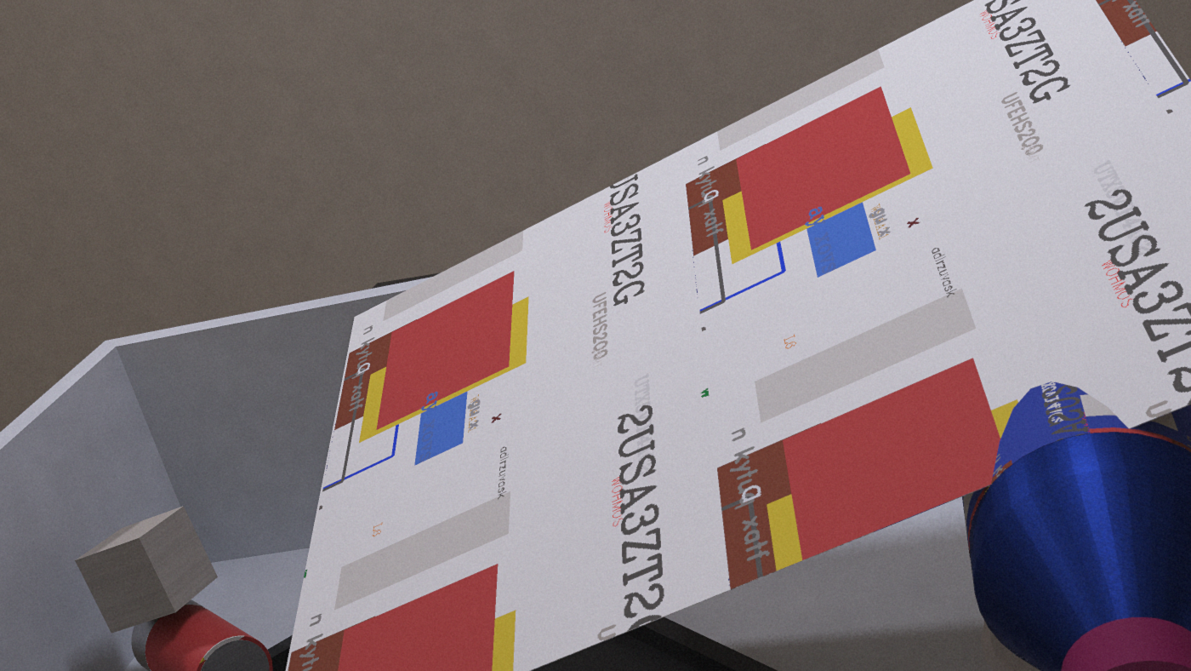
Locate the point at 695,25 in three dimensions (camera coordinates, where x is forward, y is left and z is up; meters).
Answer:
(2.871, -0.193, 0.599)

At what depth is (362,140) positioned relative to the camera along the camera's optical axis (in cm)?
315.7

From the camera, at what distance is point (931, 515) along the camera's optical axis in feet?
1.935

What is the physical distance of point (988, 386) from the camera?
367 mm

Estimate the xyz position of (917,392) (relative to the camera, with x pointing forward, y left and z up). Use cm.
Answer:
(37.8, -8.2, -1.4)

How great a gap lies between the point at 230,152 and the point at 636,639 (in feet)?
9.396

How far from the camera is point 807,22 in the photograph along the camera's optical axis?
2813mm

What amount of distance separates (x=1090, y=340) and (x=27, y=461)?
430 mm

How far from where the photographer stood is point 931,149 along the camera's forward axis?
45.0 centimetres

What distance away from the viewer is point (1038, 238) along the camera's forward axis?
0.395m

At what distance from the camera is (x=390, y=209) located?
10.527 feet

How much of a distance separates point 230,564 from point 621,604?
379 millimetres

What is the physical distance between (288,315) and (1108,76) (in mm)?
371

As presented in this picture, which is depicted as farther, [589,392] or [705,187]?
[705,187]

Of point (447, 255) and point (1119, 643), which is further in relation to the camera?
point (447, 255)

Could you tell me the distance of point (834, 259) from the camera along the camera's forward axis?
43.7cm

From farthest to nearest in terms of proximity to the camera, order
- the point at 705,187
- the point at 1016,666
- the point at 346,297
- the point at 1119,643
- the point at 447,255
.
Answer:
the point at 447,255
the point at 346,297
the point at 705,187
the point at 1016,666
the point at 1119,643
